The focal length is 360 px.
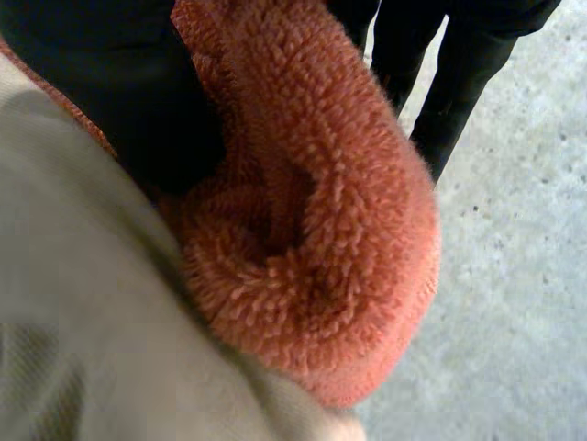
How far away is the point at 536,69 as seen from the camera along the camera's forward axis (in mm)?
552

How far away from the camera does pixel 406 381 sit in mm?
513

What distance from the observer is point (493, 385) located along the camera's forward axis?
50.1 centimetres

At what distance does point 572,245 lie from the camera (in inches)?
20.23

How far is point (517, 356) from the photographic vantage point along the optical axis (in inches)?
19.79

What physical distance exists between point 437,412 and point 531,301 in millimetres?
205

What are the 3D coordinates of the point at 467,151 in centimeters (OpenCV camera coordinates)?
(26.9, -10.1, 54.6)

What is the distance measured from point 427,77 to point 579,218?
0.994ft

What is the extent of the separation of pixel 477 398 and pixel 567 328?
0.522 feet

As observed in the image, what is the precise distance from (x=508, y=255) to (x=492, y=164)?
0.137 meters

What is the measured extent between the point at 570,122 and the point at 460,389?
425 mm

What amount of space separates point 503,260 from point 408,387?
0.229m

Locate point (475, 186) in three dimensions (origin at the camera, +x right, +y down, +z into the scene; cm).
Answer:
(27.7, -4.6, 53.8)

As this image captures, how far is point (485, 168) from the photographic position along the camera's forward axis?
54.0 centimetres

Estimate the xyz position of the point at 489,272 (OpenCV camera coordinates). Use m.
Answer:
(0.288, 0.080, 0.520)

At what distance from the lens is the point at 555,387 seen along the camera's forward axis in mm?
493

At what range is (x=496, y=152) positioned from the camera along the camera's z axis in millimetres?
541

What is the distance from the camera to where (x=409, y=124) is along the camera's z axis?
561 mm
